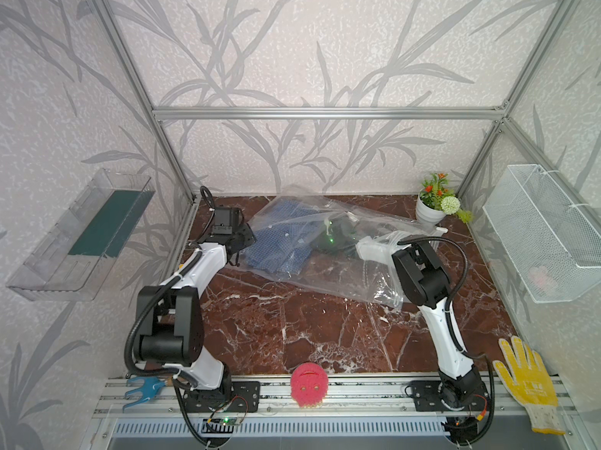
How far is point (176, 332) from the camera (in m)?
0.454
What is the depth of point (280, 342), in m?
0.844
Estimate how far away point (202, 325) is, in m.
0.499
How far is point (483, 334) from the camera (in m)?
0.862
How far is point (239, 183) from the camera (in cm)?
122.6
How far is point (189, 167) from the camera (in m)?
1.150
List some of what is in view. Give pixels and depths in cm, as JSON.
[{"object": "potted flower plant", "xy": [435, 201], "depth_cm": 103.1}]
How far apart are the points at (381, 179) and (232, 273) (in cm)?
71.6
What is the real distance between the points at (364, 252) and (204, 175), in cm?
78.0
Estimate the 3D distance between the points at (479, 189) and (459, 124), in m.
0.291
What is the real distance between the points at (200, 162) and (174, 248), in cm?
35.7
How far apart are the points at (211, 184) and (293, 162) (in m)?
0.383
